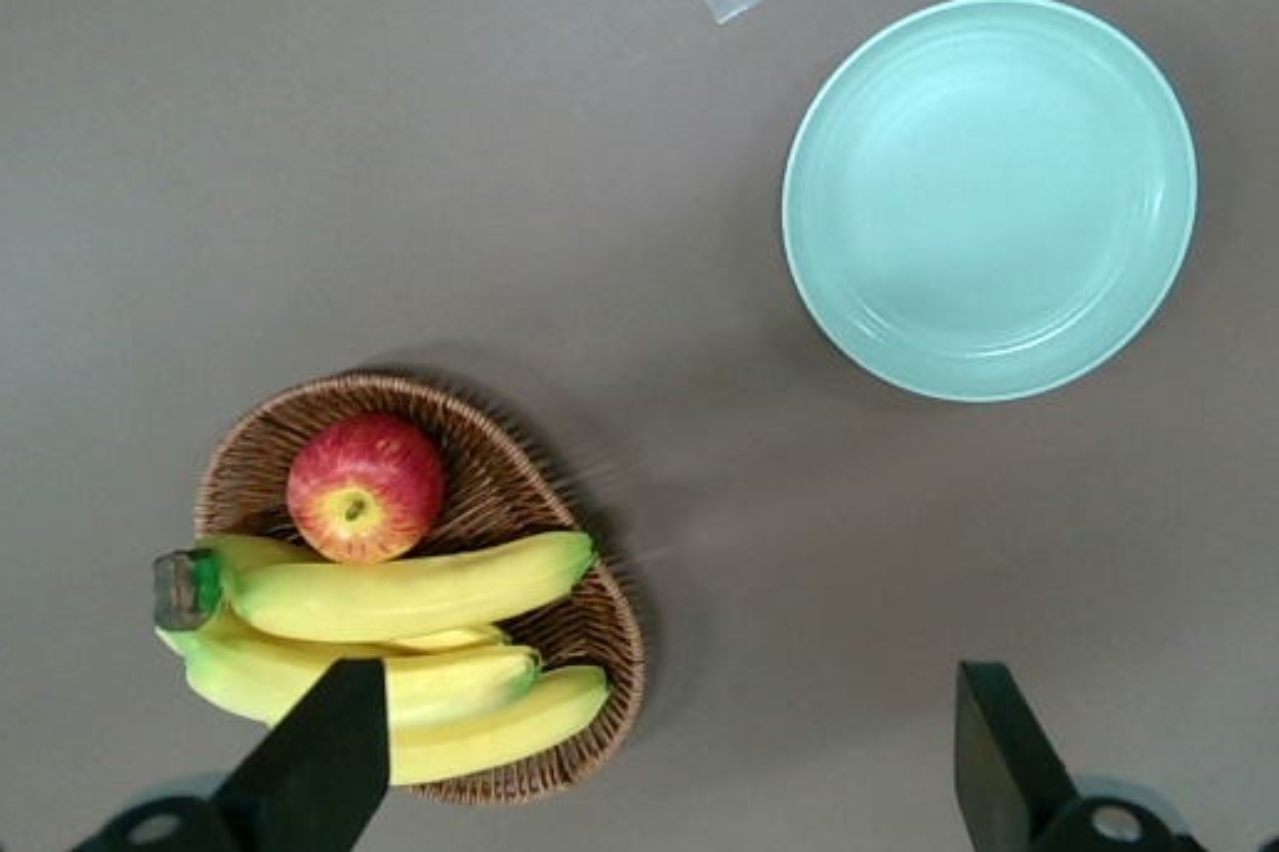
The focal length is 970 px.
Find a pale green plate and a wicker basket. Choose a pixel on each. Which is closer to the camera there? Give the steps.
Pale green plate: pixel (989, 190), depth: about 47.7 cm
Wicker basket: pixel (505, 495), depth: about 52.7 cm
Compare the depths: 47.7 < 52.7
Closer to the camera: pale green plate
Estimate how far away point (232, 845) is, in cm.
10.1
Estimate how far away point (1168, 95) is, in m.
0.445
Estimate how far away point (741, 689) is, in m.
0.570
